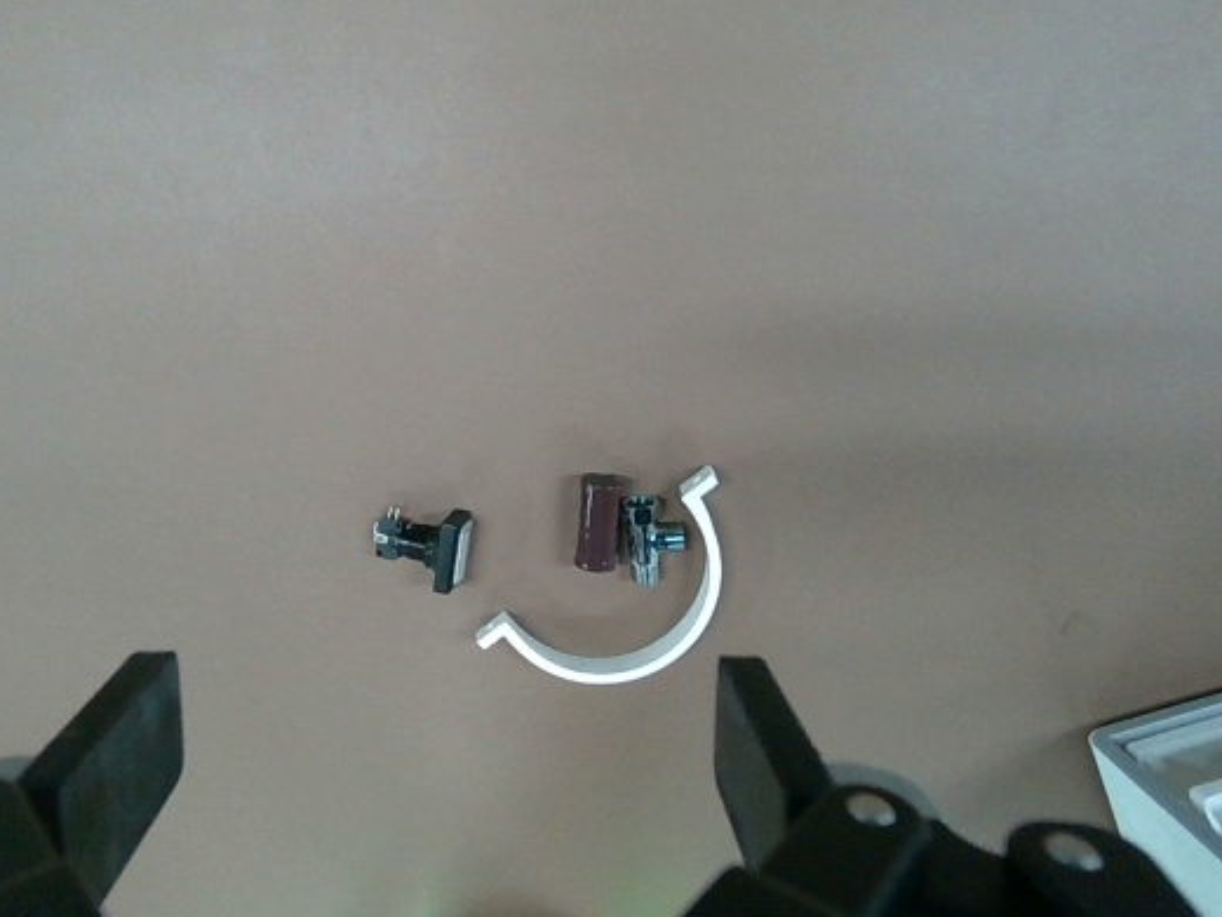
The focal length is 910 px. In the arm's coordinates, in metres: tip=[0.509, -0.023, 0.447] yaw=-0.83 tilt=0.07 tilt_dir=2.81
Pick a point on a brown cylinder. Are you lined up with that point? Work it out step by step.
Brown cylinder: at (605, 492)
Where the gripper would land: (533, 372)
Gap right in the picture ~ 0.047 m
Gap up in the picture ~ -0.076 m
Picture right, in the arm's axes = (cos(yaw), sin(yaw)) = (cos(-0.83), sin(-0.83)) = (0.675, -0.738)
Picture up, in the arm's axes = (-sin(yaw), cos(yaw)) = (0.738, 0.675)
Move = gap right * picture right + gap up * picture up = 0.047 * (0.675, -0.738) + (-0.076) * (0.738, 0.675) = (-0.024, -0.086) m
Target = tip + move = (0.509, -0.023) + (-0.024, -0.086) = (0.485, -0.109) m
Distance to move = sqrt((-0.024)**2 + (-0.086)**2) = 0.089 m
Lined up (within 0.02 m)? 0.089 >= 0.02, so no
